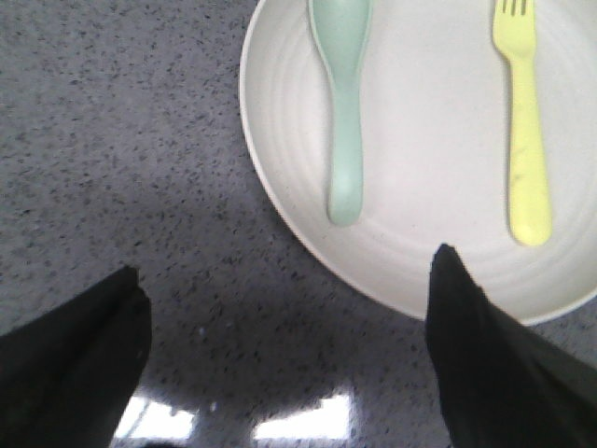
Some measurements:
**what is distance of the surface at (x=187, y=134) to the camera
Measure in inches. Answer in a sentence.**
Looking through the camera, the surface at (x=187, y=134) is about 9.5 inches away.

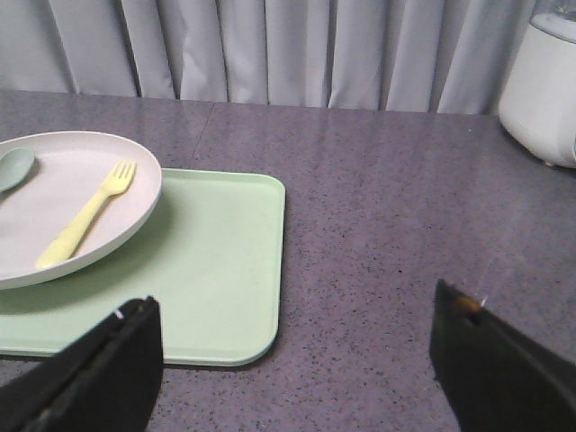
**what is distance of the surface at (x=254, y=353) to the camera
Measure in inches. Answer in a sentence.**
Looking through the camera, the surface at (x=254, y=353) is about 12.6 inches away.

